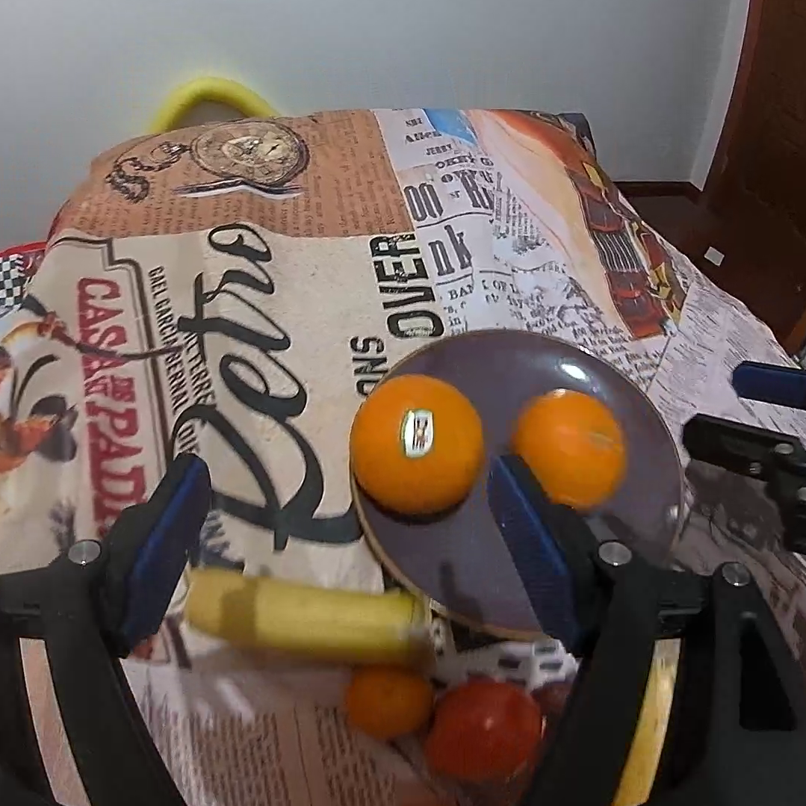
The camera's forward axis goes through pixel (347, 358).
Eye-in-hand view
Operator: In the camera's frame, with x right, y down, z forward, what is the (x, y, z) position of the yellow corn cob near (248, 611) in centimeters?
Robot: (-4.3, 11.2, 16.3)
